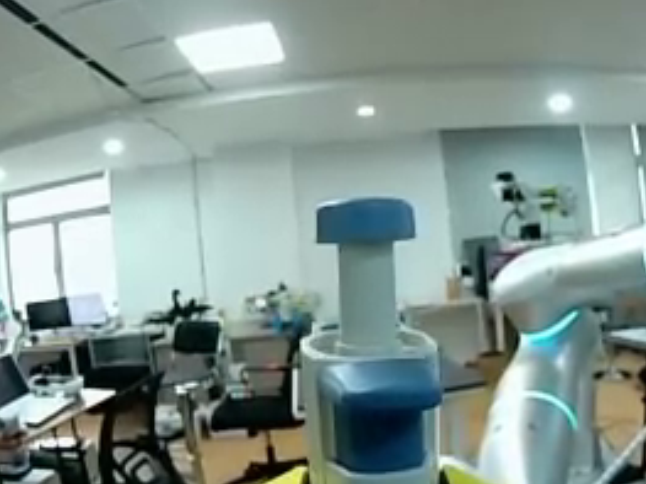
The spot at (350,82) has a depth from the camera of 383cm.
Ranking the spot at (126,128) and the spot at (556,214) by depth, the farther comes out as the spot at (126,128).
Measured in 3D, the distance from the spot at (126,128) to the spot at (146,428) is 306cm.
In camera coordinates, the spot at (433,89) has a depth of 405cm.
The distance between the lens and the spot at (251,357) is 386cm.
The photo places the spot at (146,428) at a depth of 177cm.
